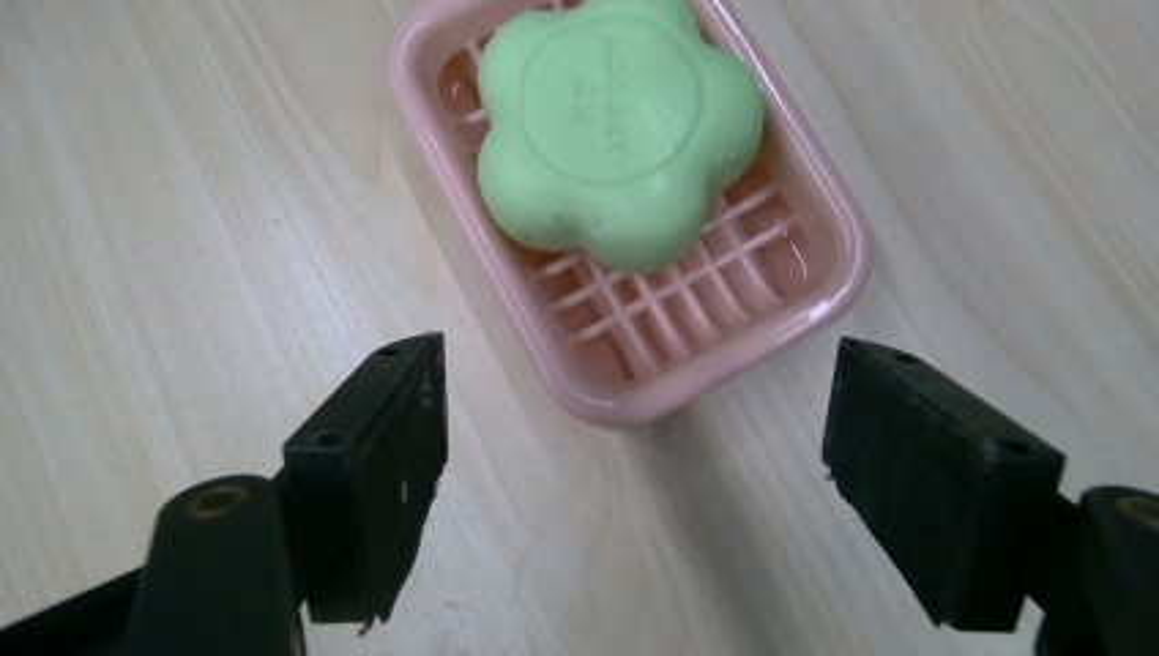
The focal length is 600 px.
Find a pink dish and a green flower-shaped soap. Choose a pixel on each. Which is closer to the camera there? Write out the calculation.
Pink dish: at (638, 340), depth: about 15.3 cm
Green flower-shaped soap: at (624, 107), depth: about 12.4 cm
Depths: 12.4 < 15.3
Closer: green flower-shaped soap
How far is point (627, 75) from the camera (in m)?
0.12
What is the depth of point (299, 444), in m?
0.07
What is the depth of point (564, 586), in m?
0.17
